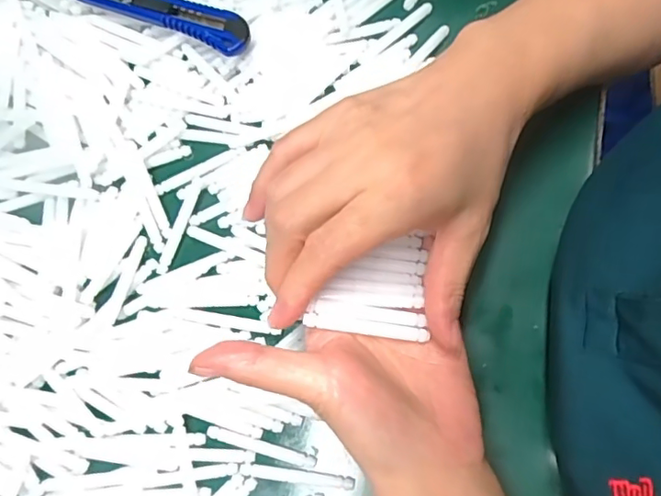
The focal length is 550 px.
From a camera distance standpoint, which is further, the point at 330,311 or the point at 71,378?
the point at 71,378

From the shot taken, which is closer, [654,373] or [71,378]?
[654,373]

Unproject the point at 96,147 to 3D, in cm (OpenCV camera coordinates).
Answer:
(-13.3, -5.7, 32.7)

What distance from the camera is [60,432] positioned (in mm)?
291

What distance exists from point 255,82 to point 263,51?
0.019 metres

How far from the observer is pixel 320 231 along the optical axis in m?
0.223

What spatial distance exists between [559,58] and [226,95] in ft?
0.605

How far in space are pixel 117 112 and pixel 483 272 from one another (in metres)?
0.230

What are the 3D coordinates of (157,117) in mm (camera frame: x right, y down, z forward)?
(-101, -76, 332)

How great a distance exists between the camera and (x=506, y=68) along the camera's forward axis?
9.66 inches

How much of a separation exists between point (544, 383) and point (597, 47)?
0.169 m

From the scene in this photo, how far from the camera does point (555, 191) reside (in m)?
0.309

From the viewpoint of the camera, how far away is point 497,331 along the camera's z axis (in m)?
0.290

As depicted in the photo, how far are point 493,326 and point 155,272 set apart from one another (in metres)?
0.188

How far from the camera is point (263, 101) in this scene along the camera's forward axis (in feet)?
1.082

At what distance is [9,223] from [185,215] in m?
0.099

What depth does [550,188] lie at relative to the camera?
0.311 meters

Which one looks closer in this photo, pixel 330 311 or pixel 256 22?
pixel 330 311

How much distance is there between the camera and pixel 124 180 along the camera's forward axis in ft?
1.061

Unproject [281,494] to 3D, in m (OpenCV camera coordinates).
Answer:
(-0.025, 0.127, 0.282)

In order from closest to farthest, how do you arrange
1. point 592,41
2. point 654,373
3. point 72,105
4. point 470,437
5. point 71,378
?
point 654,373 < point 470,437 < point 592,41 < point 71,378 < point 72,105

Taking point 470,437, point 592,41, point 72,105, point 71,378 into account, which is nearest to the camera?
point 470,437

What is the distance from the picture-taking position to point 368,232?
0.219m
